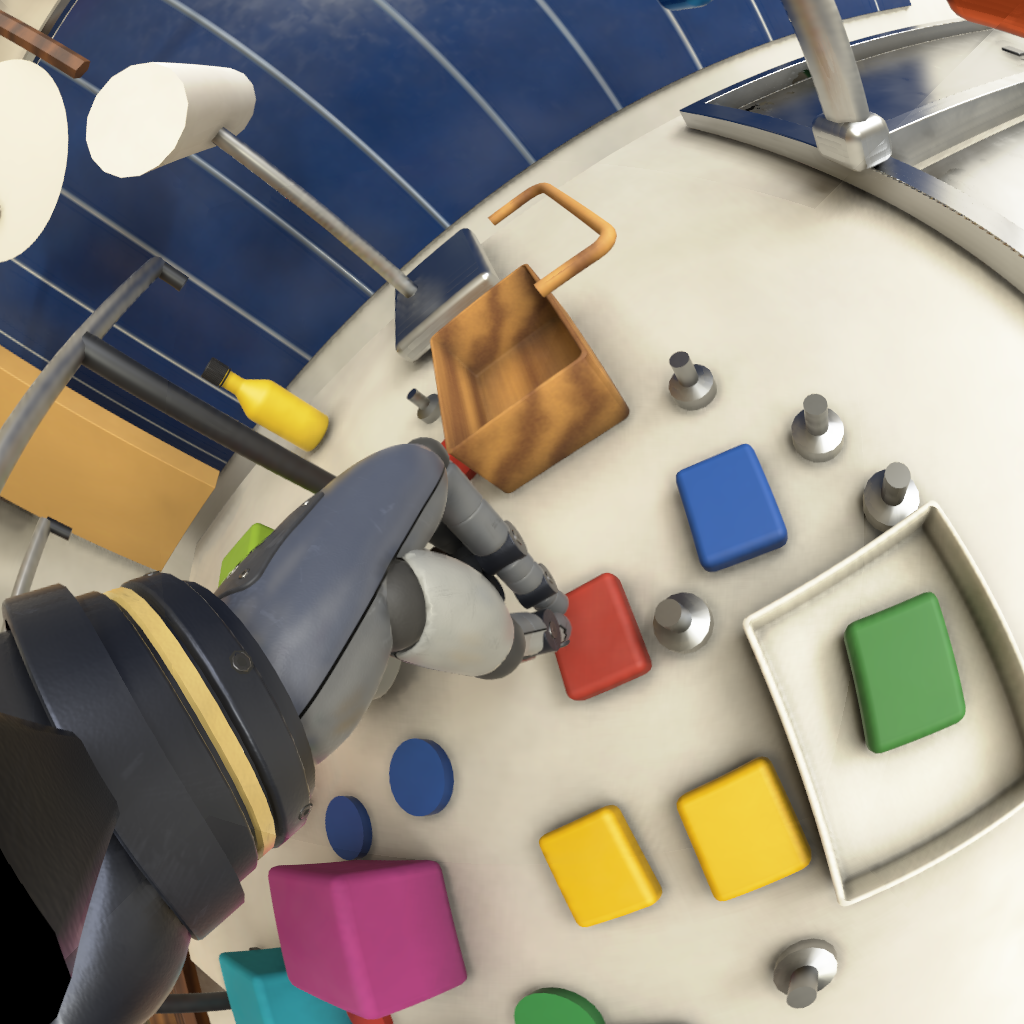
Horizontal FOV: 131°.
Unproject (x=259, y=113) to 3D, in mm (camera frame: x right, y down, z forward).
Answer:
(-372, -587, 397)

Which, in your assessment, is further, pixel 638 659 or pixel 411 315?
pixel 411 315

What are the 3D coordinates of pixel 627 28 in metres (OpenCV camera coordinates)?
(0.178, -0.746, 0.383)

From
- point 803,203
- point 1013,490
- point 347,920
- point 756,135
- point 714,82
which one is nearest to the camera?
point 1013,490

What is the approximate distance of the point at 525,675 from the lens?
23.9 centimetres

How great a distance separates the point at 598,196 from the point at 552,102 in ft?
0.973

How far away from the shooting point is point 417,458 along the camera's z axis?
0.126 meters

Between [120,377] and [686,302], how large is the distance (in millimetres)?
392

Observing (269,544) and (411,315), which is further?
(411,315)

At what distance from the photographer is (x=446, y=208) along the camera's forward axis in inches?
24.03

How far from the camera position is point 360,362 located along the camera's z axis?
58.5 cm

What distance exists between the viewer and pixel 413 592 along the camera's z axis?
0.318 feet

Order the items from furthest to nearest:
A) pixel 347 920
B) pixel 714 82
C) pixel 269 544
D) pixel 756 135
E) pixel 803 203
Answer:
pixel 714 82 > pixel 756 135 > pixel 803 203 > pixel 347 920 > pixel 269 544

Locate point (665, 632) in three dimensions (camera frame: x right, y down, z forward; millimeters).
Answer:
(70, 55, 192)

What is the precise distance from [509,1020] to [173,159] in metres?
0.669

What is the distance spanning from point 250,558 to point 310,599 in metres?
0.025

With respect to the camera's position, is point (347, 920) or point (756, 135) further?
point (756, 135)

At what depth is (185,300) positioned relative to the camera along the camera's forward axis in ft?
1.942

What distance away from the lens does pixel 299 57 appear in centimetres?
34.6

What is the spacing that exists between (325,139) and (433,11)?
0.258 metres

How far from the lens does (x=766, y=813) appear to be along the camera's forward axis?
12.7 cm

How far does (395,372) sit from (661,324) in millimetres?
323

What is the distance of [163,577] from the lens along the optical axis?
0.062 m
